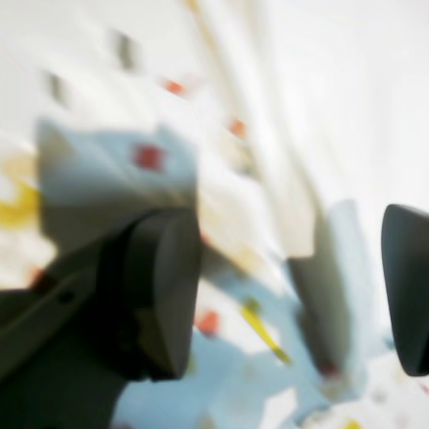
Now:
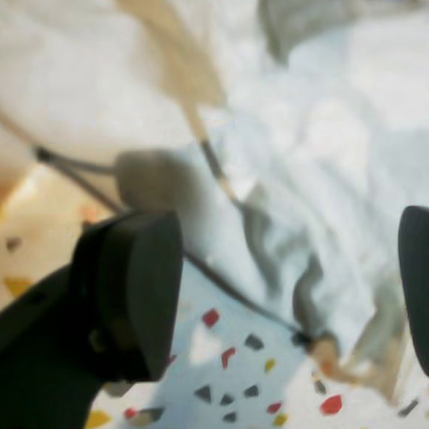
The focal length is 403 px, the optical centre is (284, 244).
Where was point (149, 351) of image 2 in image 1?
on the gripper
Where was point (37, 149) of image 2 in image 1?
out of view
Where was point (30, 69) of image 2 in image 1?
out of view
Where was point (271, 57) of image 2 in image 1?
out of view
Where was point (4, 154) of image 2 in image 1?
out of view
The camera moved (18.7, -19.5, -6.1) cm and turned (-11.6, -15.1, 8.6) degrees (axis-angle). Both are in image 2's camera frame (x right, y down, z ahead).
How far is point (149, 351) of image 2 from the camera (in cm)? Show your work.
In image 1: it moves with the camera, so can't triangulate
Depth by eye ≈ 8.7 cm
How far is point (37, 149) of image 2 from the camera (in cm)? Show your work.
In image 1: out of view, so can't triangulate
Depth by eye ≈ 15.4 cm
